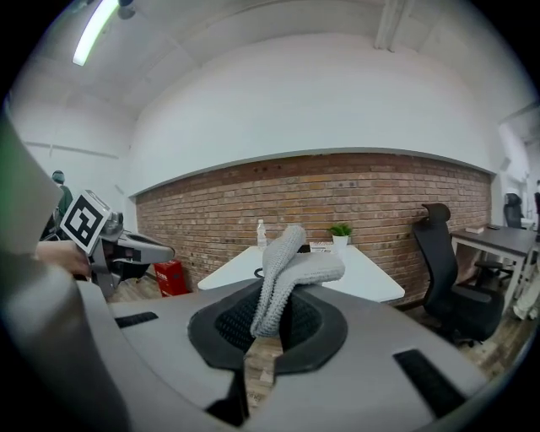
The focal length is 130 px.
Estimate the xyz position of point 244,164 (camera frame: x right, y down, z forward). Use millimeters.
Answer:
(-234, -439, 1039)

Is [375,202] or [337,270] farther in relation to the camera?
[375,202]

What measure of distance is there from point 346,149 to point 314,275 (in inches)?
37.16

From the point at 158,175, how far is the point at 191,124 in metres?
0.715

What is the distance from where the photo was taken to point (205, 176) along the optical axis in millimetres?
1152

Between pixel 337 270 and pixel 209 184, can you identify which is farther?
pixel 209 184

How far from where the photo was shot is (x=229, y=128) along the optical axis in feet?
2.909

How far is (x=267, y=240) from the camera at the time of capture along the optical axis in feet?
3.328

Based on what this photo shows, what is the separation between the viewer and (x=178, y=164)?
1.054 meters

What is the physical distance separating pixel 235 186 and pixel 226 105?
74.7 cm

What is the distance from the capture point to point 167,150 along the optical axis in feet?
3.520

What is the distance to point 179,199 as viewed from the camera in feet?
4.160

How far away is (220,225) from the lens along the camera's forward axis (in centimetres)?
112.7

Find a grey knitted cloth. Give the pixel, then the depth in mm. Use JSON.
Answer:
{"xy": [286, 272], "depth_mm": 90}

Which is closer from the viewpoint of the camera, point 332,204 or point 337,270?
point 337,270

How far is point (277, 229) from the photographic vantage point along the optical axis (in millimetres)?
991

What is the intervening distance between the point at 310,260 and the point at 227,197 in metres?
1.099

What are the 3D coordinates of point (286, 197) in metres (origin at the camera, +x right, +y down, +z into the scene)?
(0.114, -0.132, 0.962)
